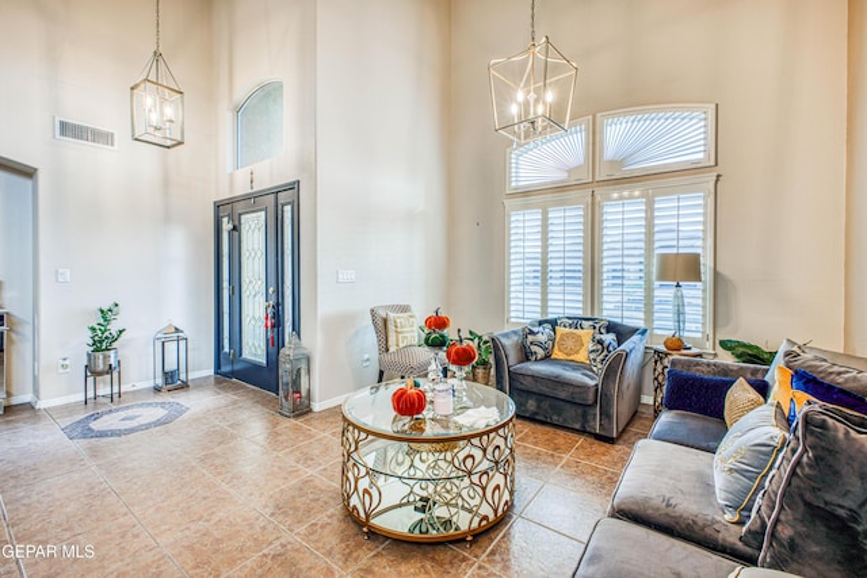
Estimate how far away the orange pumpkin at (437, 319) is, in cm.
278.1
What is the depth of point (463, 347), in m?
2.604
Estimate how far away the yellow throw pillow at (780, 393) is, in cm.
188.6
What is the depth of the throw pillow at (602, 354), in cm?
369.9
